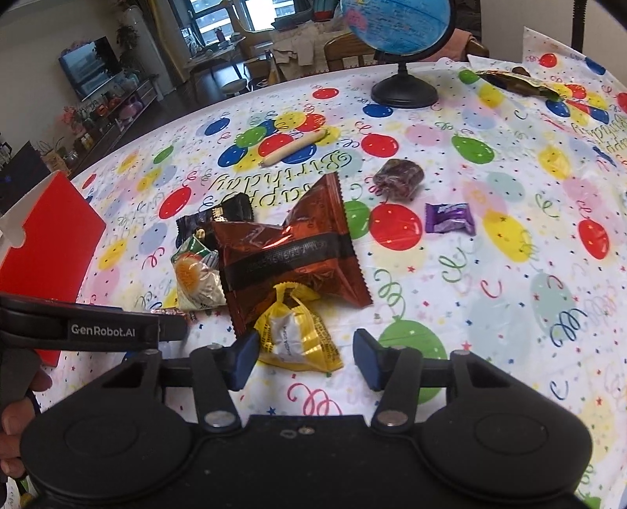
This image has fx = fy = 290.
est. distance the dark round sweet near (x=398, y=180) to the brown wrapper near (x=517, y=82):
0.35 meters
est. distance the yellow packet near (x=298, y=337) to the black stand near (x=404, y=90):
0.35 meters
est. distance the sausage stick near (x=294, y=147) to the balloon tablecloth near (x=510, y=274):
0.24 meters
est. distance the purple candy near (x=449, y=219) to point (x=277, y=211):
0.14 meters
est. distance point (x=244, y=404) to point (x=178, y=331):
0.06 meters
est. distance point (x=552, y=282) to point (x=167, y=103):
4.26 meters
